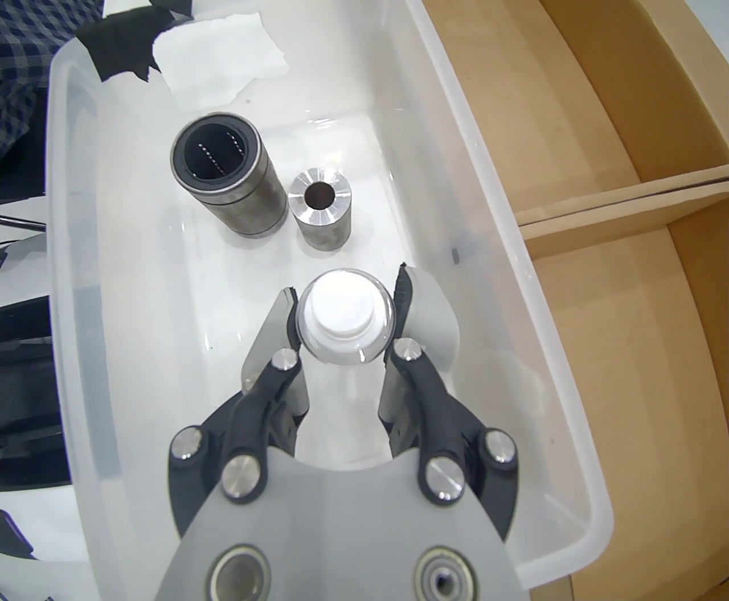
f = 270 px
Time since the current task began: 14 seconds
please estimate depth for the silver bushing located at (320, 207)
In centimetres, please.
Its depth is about 17.3 centimetres.
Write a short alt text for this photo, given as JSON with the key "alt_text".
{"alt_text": "A gripper holding a white-capped clear item over a translucent plastic bin with two metal cylinders inside, beside open cardboard boxes."}
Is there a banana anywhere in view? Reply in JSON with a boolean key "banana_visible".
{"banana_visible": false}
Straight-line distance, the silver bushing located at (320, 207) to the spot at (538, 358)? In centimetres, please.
It comes to 14.2 centimetres.
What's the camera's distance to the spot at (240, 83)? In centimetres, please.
Close to 17.7 centimetres.
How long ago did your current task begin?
The current task began 14 seconds ago.
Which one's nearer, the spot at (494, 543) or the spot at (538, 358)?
The spot at (494, 543).
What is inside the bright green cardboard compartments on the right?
They're brown, not green, and look empty.
